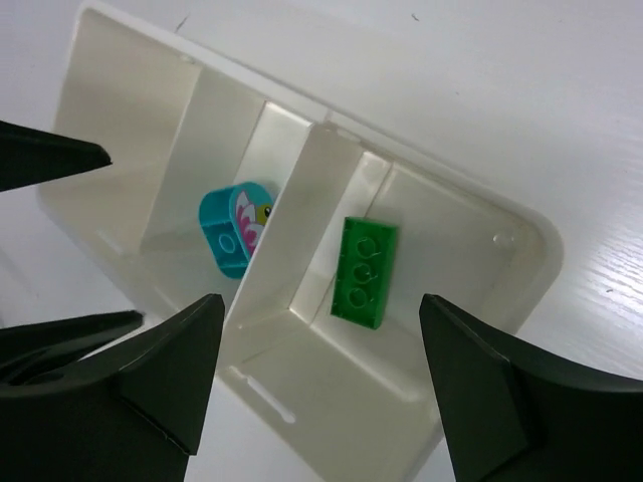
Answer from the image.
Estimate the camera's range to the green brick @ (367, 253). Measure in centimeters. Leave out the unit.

23.8

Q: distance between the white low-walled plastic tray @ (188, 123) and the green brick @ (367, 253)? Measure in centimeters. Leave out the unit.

13.4

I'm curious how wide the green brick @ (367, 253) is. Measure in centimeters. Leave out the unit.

3.3

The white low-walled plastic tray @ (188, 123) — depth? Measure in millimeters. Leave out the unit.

239

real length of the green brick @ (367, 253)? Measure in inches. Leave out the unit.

2.5

